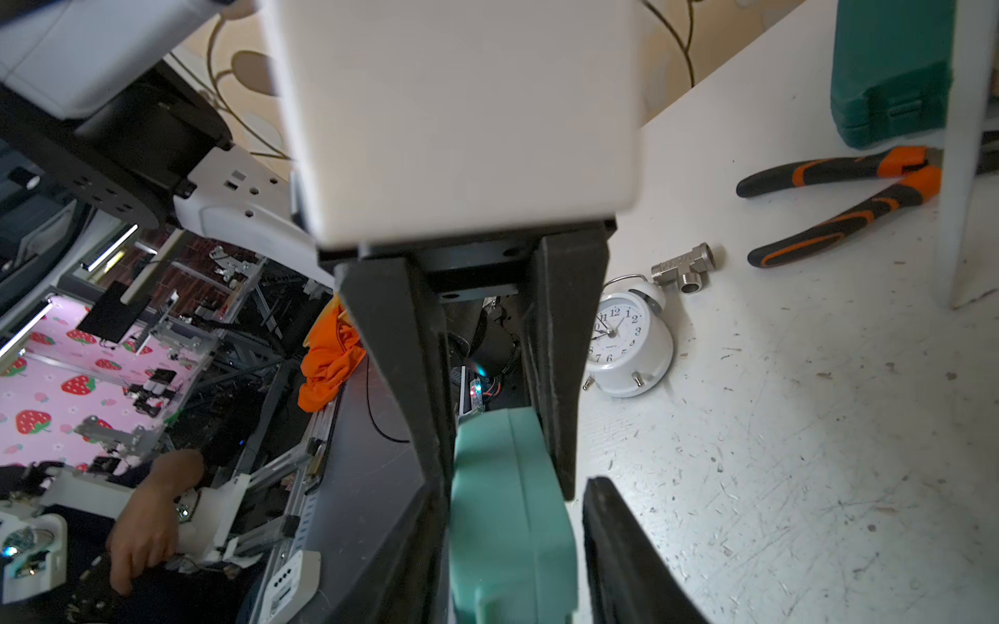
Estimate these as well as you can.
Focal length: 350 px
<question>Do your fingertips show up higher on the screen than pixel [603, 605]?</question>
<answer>Yes.</answer>
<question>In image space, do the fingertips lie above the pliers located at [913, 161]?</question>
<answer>No.</answer>
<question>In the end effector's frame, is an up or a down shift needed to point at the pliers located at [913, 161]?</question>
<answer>Up.</answer>
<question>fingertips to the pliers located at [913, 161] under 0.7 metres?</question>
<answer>Yes.</answer>
